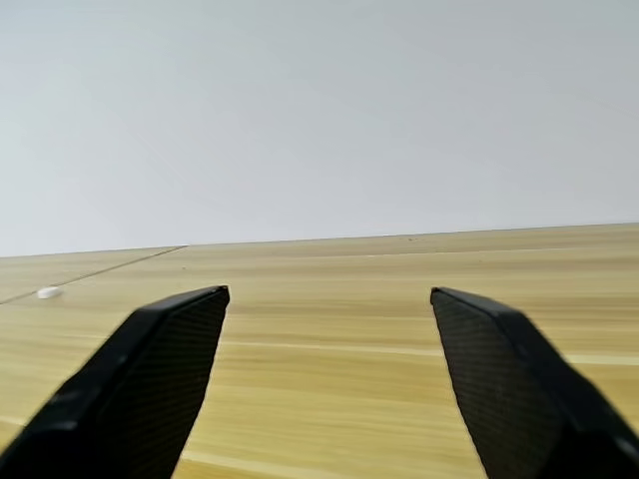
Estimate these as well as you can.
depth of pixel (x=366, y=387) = 209 mm
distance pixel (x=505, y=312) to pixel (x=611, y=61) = 582 mm
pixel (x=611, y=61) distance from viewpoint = 415 mm
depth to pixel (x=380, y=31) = 460 mm
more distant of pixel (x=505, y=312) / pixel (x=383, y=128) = pixel (x=383, y=128)
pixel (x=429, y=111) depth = 479 mm
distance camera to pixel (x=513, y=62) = 438 mm
